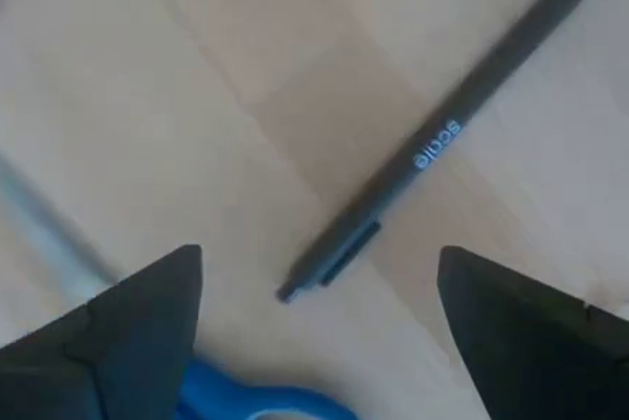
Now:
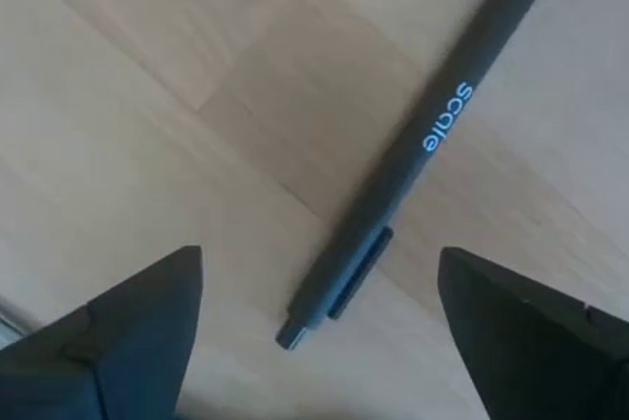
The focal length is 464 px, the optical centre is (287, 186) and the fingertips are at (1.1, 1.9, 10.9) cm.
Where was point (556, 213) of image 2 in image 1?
[514, 236]
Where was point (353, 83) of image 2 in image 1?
[371, 106]
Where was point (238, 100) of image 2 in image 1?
[283, 106]
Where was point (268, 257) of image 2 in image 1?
[280, 229]
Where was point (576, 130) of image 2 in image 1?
[538, 175]
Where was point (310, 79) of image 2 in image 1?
[339, 98]
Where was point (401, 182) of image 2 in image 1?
[392, 187]
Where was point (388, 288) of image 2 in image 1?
[369, 270]
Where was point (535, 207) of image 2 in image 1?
[497, 229]
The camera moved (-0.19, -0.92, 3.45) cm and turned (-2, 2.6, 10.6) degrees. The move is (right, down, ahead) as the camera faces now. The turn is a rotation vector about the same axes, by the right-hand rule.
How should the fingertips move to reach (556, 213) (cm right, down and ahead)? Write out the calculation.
Same point in image 1: (514, 236)
Lens distortion: small
With the camera's turn undone = (514, 236) rotated by (2, -2.6, -10.6) degrees = (492, 179)
Parallax in x = 492 - 556 = -64 px
Pixels from centre = 492 - 287 = 205 px
Depth = (focal length * move right - pixels from centre * move ahead) / parallax = (464 * (-0.19) - 205 * 3.45) / (-64) = (-88.16 - 707.25) / (-64) = -795.41 / (-64) = 12.4 cm
Right of the camera = (x - centre x) * depth / focal length = (556 - 287) * 12.4 / 464 = 7.2 cm
Down from the camera = (y - centre y) * depth / focal length = (213 - 186) * 12.4 / 464 = 0.7 cm
Offset = (right, down, depth) - fingertips = (7.2, 0.7, 12.4) - (1.1, 1.9, 10.9) = (6.1, -1.2, 1.5) cm
Would closing now pinch that exact spot? no
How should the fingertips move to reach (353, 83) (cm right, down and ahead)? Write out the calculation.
Same point in image 1: (371, 106)
Lens distortion: small
With the camera's turn undone = (371, 106) rotated by (2, -2.6, -10.6) degrees = (332, 78)
Parallax in x = 332 - 353 = -21 px
Pixels from centre = 332 - 287 = 45 px
Depth = (focal length * move right - pixels from centre * move ahead) / parallax = (464 * (-0.19) - 45 * 3.45) / (-21) = (-88.16 - 155.25) / (-21) = -243.41 / (-21) = 11.6 cm
Right of the camera = (x - centre x) * depth / focal length = (353 - 287) * 11.6 / 464 = 1.7 cm
Down from the camera = (y - centre y) * depth / focal length = (83 - 186) * 11.6 / 464 = -2.6 cm
Offset = (right, down, depth) - fingertips = (1.7, -2.6, 11.6) - (1.1, 1.9, 10.9) = (0.6, -4.5, 0.7) cm
Would closing now pinch that exact spot? no
